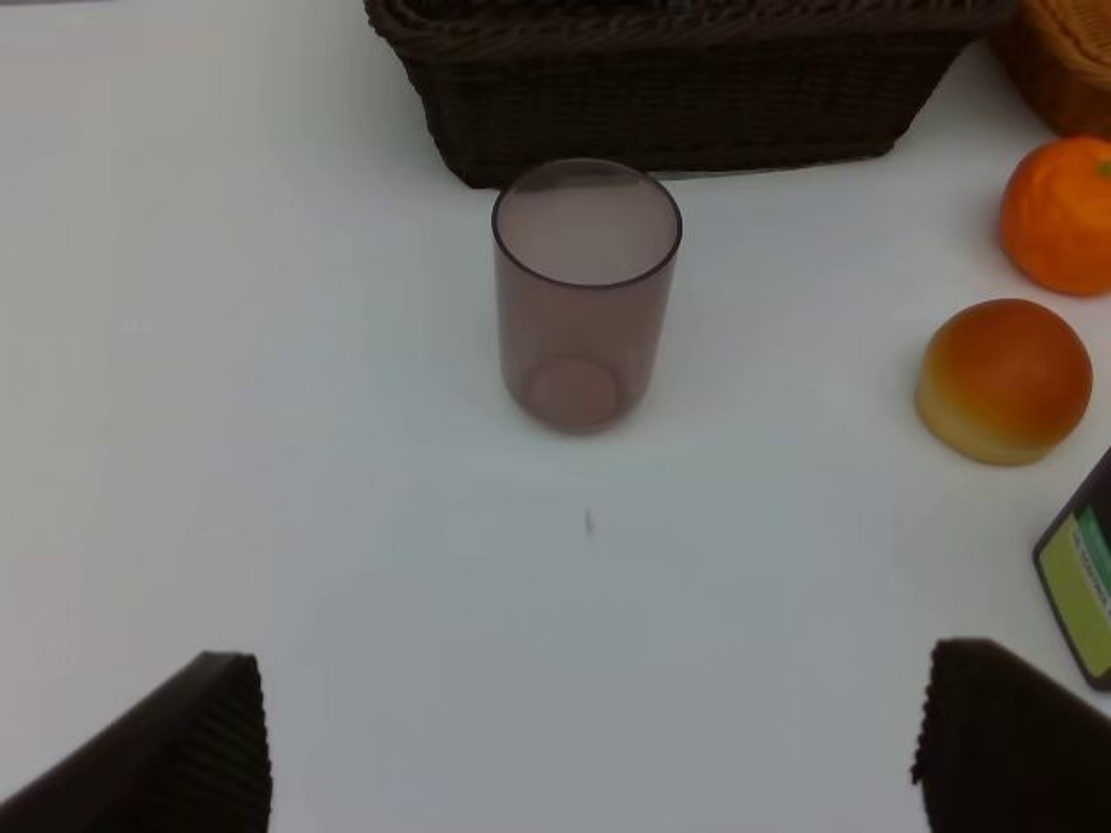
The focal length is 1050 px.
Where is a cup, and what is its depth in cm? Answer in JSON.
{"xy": [585, 288], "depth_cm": 35.2}
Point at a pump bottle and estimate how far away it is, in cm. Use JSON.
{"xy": [1080, 582], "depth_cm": 36.6}
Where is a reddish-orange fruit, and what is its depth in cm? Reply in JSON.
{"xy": [1063, 217], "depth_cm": 47.0}
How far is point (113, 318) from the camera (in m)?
0.462
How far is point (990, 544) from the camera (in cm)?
41.3
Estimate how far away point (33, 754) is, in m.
0.345
